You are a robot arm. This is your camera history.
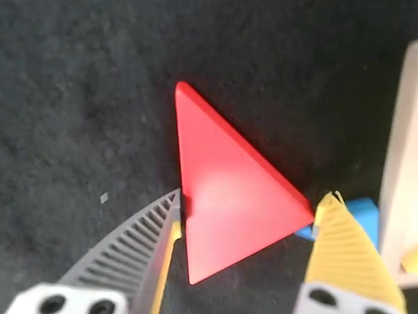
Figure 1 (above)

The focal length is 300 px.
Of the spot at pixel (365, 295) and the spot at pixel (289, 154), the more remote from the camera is the spot at pixel (289, 154).
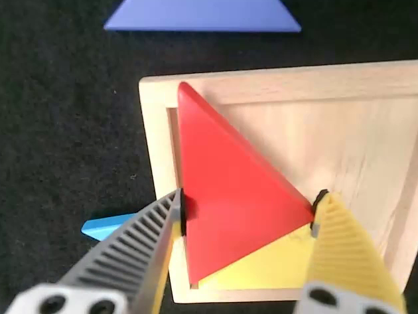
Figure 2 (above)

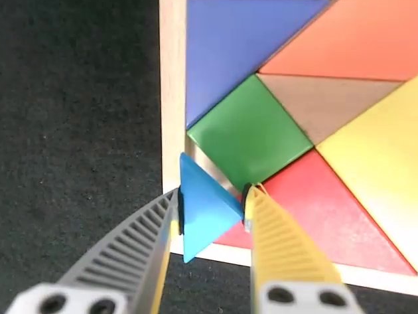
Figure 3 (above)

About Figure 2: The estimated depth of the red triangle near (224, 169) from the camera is 11 centimeters.
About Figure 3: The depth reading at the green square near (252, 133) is 12 centimeters.
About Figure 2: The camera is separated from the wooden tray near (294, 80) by 11 centimeters.
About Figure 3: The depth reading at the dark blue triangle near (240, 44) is 11 centimeters.
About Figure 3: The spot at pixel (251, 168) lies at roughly 12 centimeters from the camera.
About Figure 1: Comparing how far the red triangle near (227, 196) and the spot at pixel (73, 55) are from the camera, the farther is the red triangle near (227, 196).
